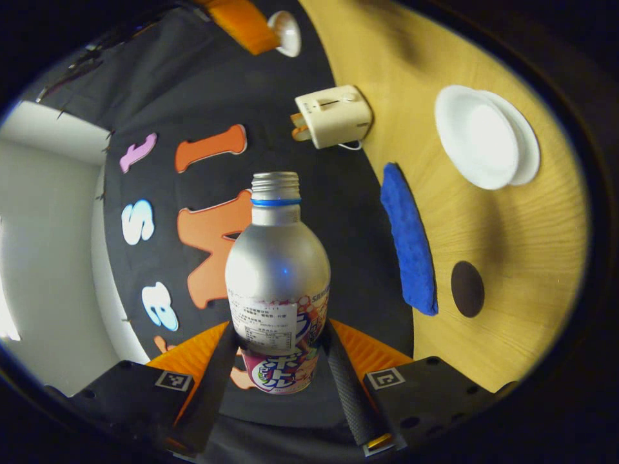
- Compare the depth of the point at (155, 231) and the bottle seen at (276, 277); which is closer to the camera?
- the bottle seen at (276, 277)
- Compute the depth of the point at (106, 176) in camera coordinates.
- approx. 692 millimeters
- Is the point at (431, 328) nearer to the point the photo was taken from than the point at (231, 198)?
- yes
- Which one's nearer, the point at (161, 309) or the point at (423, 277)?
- the point at (423, 277)
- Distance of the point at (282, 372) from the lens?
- approx. 110 millimeters
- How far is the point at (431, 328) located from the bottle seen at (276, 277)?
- approx. 483 millimeters
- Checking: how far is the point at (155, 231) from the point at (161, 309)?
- approx. 379 millimeters
